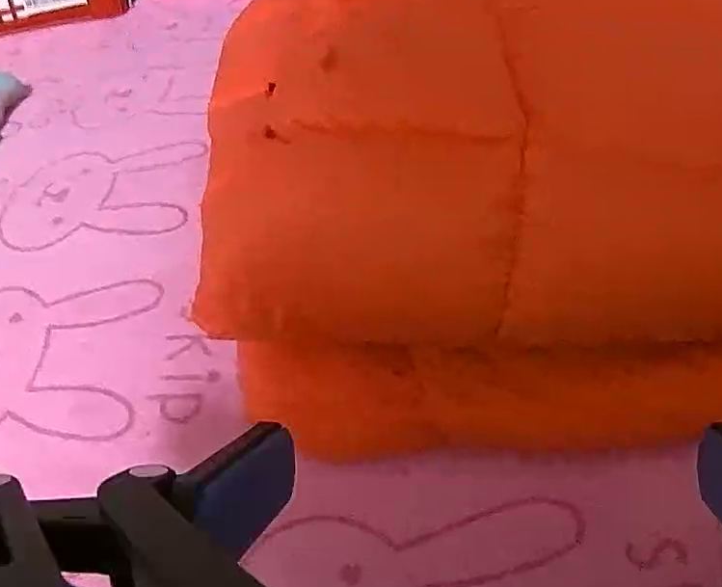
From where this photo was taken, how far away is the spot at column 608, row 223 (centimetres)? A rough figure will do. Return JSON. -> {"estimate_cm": 15}
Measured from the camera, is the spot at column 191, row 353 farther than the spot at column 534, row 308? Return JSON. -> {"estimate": true}
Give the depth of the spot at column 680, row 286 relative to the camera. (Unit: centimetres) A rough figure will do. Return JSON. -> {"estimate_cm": 15}
